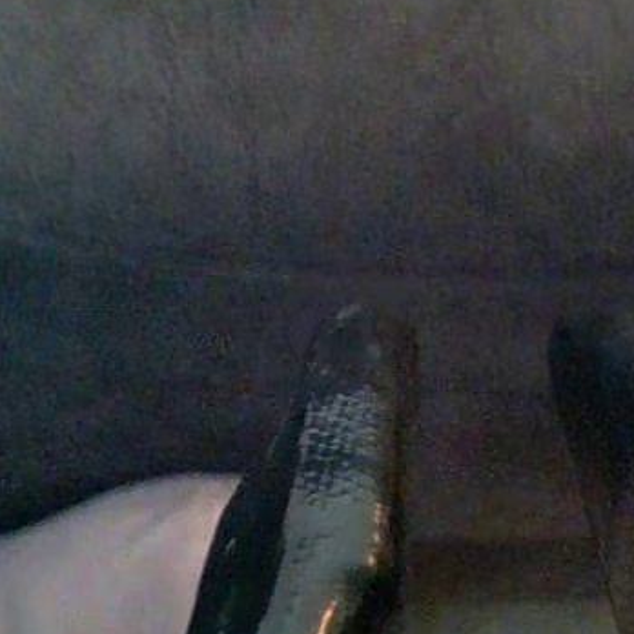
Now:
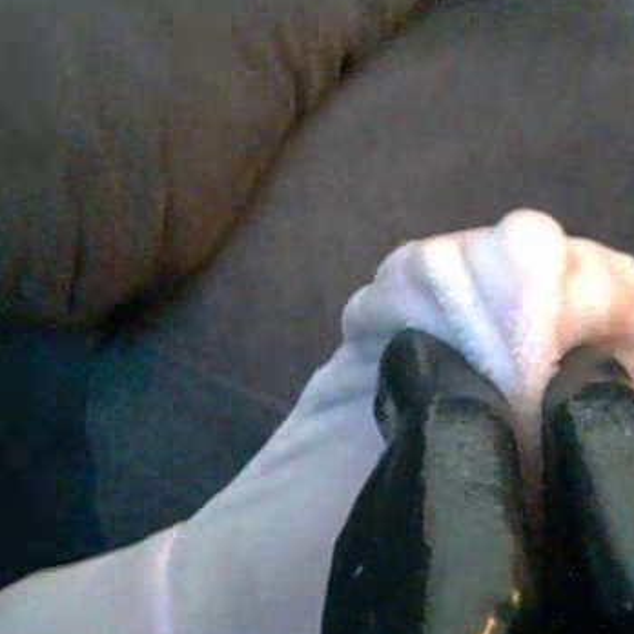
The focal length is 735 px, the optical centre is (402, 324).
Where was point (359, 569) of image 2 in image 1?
on the gripper
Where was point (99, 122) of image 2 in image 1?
out of view
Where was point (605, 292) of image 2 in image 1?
moved
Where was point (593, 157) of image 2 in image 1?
out of view
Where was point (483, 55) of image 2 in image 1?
out of view
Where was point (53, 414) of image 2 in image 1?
out of view
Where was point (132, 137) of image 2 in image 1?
out of view
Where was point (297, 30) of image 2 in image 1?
out of view
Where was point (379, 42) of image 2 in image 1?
out of view
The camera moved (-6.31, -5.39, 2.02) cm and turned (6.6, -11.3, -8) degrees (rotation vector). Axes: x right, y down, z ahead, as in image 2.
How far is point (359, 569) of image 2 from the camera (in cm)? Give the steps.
Same point in image 1: it moves with the camera, so can't triangulate
Depth ≈ 6.0 cm
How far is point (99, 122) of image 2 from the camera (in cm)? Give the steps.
Same point in image 1: out of view, so can't triangulate
Depth ≈ 19.2 cm
